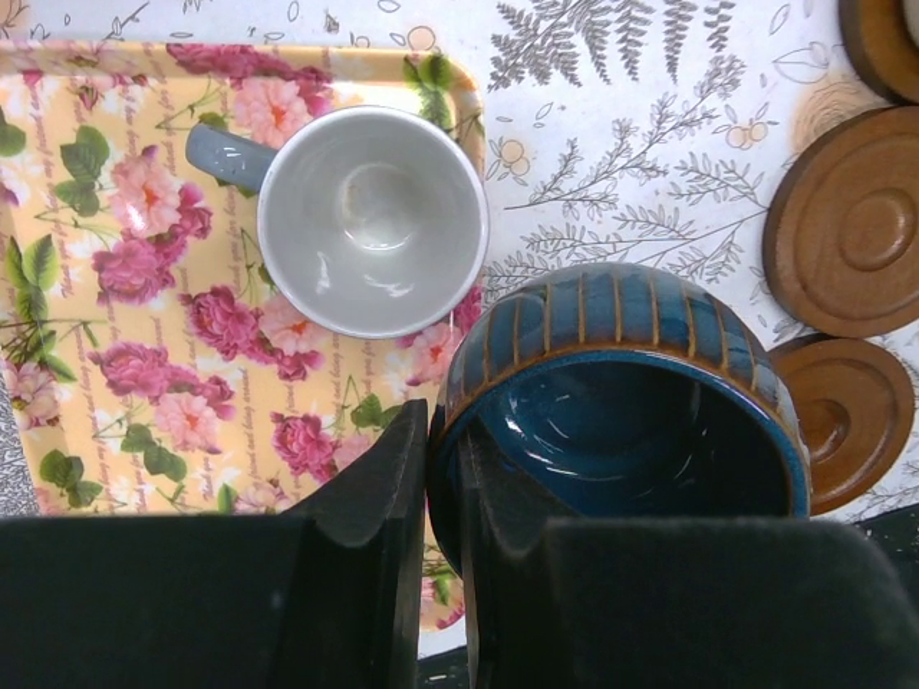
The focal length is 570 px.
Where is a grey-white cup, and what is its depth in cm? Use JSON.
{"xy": [371, 221], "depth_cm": 24.7}
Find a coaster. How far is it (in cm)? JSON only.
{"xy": [850, 386], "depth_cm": 29.7}
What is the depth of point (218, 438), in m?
0.280
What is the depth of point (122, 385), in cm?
26.7
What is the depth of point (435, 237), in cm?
18.9
